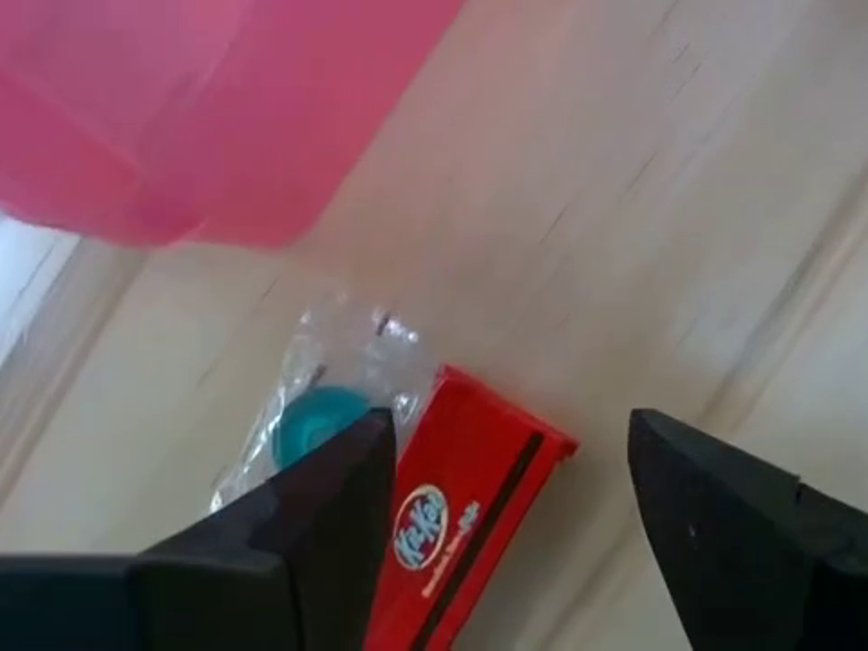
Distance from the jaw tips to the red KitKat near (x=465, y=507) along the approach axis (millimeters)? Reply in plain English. 17 millimetres forward.
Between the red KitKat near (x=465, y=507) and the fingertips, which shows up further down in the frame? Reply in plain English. The red KitKat near (x=465, y=507) is further down in the frame.
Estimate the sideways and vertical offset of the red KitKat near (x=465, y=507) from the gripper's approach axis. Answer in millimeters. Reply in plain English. Go 9 millimetres to the left and 29 millimetres down.
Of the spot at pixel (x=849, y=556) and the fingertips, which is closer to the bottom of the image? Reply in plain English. The spot at pixel (x=849, y=556) is closer to the bottom edge than the fingertips.
